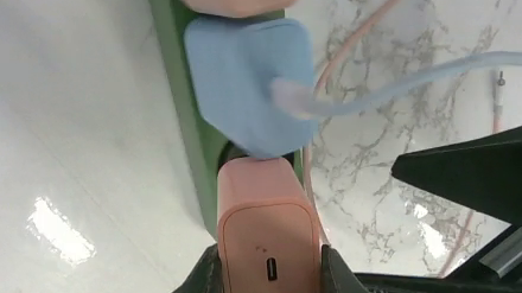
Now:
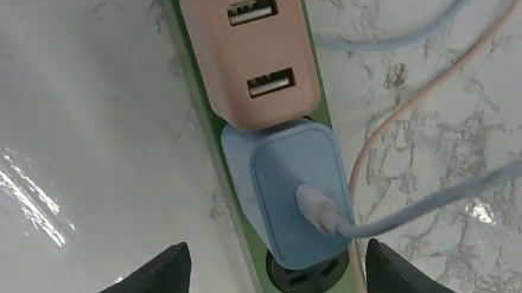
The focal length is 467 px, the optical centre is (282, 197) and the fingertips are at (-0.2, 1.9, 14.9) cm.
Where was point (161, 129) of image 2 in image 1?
[116, 31]
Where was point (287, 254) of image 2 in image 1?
[257, 142]
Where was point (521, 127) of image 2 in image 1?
[464, 49]
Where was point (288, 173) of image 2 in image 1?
[265, 64]
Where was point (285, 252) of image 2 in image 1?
[255, 139]
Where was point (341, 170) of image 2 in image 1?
[311, 69]
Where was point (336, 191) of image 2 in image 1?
[307, 86]
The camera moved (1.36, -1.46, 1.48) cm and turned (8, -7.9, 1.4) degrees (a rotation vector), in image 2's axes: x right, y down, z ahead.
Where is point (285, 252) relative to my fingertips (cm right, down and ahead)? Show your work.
Match in image 1: (255, 139)
Lens distortion: small
Corrected for the turn = (255, 139) rotated by (-8, 7.9, -1.4) degrees = (319, 204)
Disparity in y = 204 - 252 = -48 px
Pixels from centre = 204 - 197 = 7 px
Depth = (focal length * move down - pixels from centre * move ahead) / disparity = (467 * (-1.46) - 7 * 1.48) / (-48) = (-681.82 - 10.36) / (-48) = -692.18 / (-48) = 14.4 cm
Right of the camera = (x - centre x) * depth / focal length = (285 - 282) * 14.4 / 467 = 0.1 cm
Down from the camera = (y - centre y) * depth / focal length = (252 - 197) * 14.4 / 467 = 1.7 cm
Offset = (right, down, depth) - fingertips = (0.1, 1.7, 14.4) - (-0.2, 1.9, 14.9) = (0.3, -0.2, -0.5) cm
Is that point where the fingertips would close? yes
